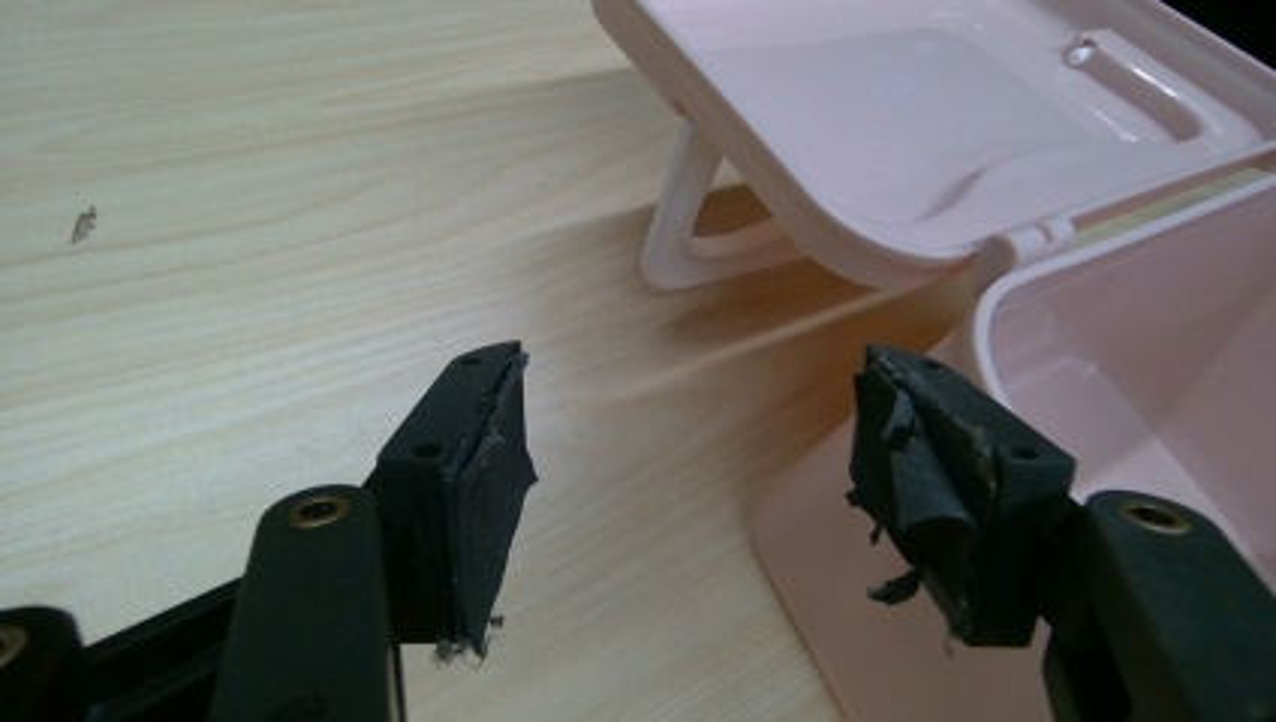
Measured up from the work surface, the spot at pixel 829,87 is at 8.0 cm.
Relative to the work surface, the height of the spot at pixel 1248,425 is 3.8 cm.
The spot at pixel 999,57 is 8.3 cm above the work surface.
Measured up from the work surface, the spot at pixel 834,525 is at 4.9 cm.
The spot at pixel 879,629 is 4.5 cm above the work surface.
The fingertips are 11.7 cm off the work surface.
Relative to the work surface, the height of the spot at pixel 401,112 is 0.0 cm.
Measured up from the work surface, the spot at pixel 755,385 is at 0.0 cm.
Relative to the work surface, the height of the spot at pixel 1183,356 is 3.8 cm.
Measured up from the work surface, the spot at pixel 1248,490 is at 2.2 cm.
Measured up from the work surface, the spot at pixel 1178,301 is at 5.6 cm.
